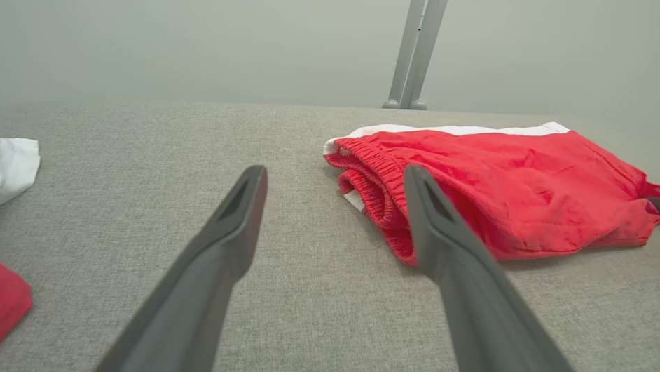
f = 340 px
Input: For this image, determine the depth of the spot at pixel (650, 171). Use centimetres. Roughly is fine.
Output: 38
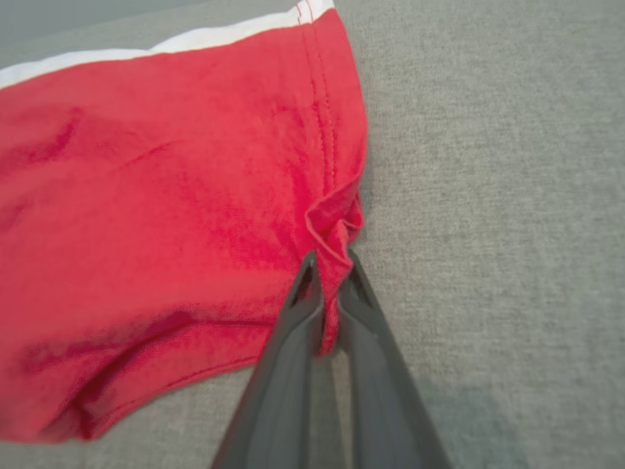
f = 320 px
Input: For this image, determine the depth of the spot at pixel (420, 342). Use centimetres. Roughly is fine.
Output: 9
